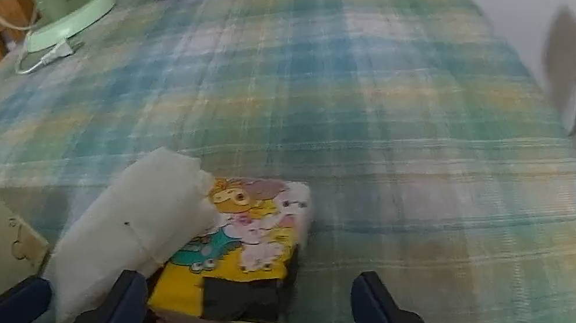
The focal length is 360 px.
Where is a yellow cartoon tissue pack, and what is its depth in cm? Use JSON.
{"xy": [223, 290], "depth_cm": 12.6}
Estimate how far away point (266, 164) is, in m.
0.205
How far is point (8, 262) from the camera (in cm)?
16.0
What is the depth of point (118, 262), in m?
0.133
